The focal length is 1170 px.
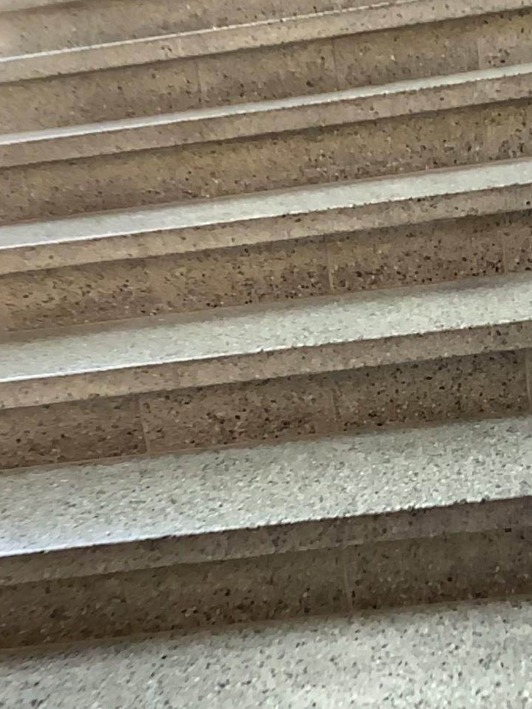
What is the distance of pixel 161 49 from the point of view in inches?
106

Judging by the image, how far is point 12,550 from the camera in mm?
1600

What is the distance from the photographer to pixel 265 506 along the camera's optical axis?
5.16ft

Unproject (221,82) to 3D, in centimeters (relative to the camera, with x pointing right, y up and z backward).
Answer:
(-10, 60, -261)

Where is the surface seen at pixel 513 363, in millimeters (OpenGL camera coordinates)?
(380, -14, -1778)

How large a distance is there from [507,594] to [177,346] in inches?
28.0

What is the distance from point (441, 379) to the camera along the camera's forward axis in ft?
5.87

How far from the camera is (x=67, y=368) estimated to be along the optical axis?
1.91m

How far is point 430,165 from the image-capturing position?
2261mm

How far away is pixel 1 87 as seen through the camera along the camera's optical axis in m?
2.75

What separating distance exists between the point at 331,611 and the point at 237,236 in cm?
76

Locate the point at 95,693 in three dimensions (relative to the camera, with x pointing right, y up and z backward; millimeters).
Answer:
(-218, -432, -1487)

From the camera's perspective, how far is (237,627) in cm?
160

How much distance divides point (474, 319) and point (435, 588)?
47 centimetres

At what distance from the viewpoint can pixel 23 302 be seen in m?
2.15
